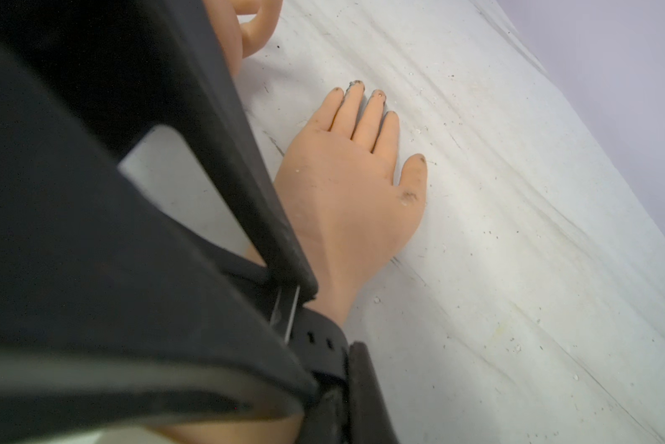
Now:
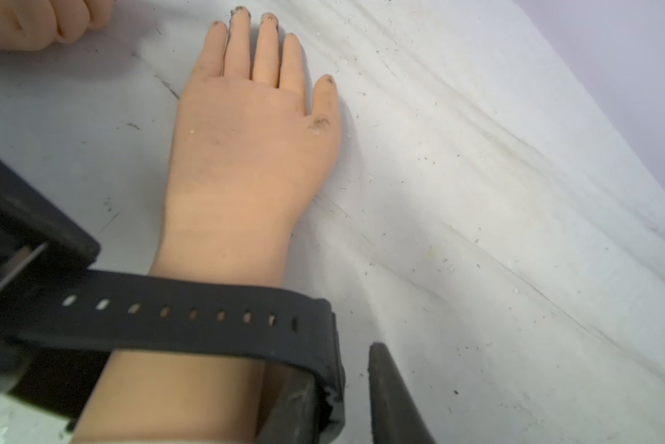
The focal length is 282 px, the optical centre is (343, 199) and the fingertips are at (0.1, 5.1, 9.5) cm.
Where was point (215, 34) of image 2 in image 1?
[333, 98]
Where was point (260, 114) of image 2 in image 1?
[356, 172]
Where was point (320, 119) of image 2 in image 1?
[408, 192]
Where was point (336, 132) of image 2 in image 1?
[421, 207]
